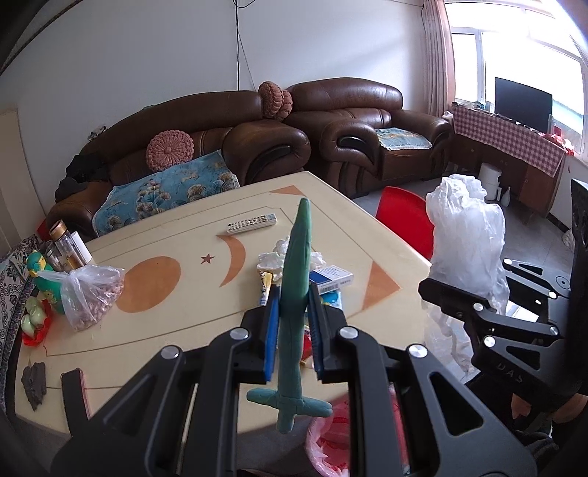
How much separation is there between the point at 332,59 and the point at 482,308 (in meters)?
2.448

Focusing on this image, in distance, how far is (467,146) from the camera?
160.2 cm

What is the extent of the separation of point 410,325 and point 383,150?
140.9 centimetres

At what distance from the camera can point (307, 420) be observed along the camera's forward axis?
0.887 ft

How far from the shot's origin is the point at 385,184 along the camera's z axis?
1.666 metres

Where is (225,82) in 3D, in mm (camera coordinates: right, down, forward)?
(-592, -1331, 1552)

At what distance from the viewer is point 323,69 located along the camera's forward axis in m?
1.763

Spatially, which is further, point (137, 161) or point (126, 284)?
point (137, 161)

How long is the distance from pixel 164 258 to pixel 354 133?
131.1 centimetres

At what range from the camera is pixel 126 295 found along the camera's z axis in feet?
1.430

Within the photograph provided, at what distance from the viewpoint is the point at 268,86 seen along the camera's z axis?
155.4cm

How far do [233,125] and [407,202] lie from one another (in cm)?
144.1

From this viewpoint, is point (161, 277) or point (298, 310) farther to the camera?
point (161, 277)

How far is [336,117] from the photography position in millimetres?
1373

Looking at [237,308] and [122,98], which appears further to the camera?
[122,98]

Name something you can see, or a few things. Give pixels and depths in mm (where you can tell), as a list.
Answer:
- remote (252,223): 606 mm
- pink-red bag (330,436)
- phone (73,389)
- long teal sword-shaped strip (296,279): 108 mm
- blue box (330,277): 393 mm
- cream table (191,293): 441 mm

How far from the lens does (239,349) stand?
0.072 m

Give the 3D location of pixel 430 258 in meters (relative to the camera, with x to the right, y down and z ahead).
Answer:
(0.401, 0.064, 0.578)
